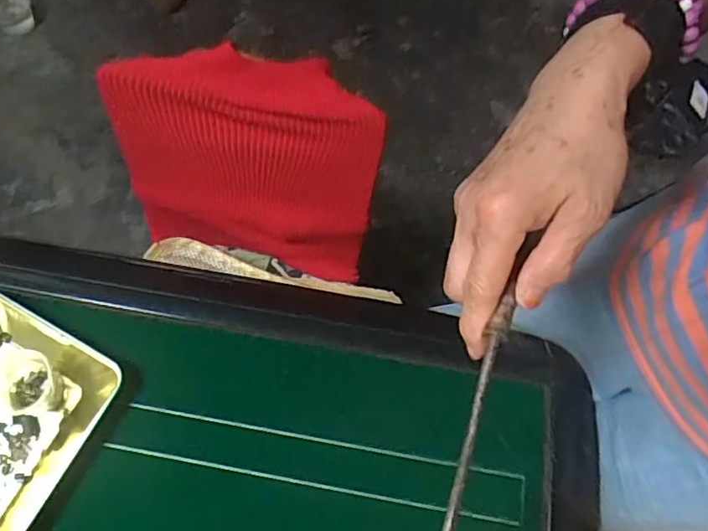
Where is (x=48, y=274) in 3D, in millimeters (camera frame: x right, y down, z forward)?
(-369, 10, 652)

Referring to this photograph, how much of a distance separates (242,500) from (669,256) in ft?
1.57

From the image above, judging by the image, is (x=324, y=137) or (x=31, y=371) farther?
(x=324, y=137)

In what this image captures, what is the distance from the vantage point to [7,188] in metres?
1.45

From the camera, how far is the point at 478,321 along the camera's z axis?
34.1cm

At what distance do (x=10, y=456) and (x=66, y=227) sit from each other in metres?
1.05

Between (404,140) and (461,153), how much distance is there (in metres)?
0.17

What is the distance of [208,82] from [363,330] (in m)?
0.35

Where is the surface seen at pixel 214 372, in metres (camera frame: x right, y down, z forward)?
(-0.160, 0.122, 0.634)

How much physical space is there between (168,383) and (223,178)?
334mm

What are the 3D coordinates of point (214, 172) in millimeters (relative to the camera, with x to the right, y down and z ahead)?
(-204, -135, 821)

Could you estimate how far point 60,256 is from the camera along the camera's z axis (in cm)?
68.0

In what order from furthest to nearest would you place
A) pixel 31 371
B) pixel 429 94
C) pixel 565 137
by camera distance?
pixel 429 94 > pixel 31 371 > pixel 565 137

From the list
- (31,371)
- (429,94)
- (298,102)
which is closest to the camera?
(31,371)

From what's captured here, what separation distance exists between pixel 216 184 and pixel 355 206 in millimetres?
211

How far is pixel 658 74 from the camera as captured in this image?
36.5 cm

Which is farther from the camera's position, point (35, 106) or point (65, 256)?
point (35, 106)

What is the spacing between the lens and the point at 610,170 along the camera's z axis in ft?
1.06

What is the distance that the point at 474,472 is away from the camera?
0.62m

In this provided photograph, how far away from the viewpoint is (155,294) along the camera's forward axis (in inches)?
25.46

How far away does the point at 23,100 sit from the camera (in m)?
1.53

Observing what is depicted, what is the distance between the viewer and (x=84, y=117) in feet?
5.25
